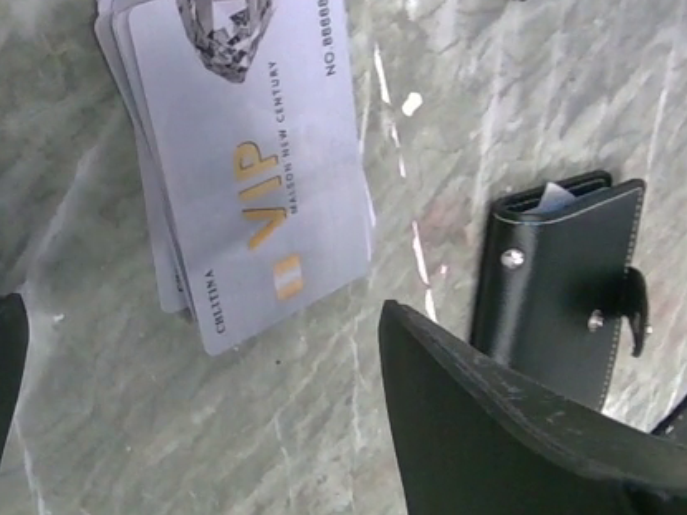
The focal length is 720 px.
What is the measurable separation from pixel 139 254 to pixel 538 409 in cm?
10.3

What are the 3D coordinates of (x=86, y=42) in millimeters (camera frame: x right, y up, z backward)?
(-53, 44, -139)

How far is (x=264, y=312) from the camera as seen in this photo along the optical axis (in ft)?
0.600

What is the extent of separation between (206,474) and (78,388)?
5.4cm

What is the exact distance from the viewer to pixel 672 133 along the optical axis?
0.315 m

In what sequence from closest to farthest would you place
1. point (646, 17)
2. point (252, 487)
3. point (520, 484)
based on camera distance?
point (520, 484) < point (252, 487) < point (646, 17)

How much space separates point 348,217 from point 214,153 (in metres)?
0.048

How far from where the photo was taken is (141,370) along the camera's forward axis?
0.176 meters

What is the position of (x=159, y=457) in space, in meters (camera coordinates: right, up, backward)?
(-0.050, -0.054, -0.190)

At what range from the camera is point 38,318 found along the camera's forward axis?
153 mm

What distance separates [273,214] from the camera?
17.4cm

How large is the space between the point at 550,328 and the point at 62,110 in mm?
195

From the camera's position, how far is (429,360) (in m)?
0.116

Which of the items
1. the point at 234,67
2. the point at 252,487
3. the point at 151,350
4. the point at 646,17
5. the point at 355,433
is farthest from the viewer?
the point at 646,17

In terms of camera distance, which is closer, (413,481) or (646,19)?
(413,481)

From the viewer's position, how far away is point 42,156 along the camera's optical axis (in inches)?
5.55

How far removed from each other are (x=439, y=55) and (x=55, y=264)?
0.123 m

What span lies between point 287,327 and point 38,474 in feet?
0.252

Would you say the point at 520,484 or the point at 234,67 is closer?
the point at 520,484

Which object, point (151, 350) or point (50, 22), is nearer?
point (50, 22)

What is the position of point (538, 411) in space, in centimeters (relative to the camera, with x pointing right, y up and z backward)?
(2.4, -1.9, -9.4)

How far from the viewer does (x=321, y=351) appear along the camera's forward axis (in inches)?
8.61

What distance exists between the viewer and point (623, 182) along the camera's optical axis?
0.990ft
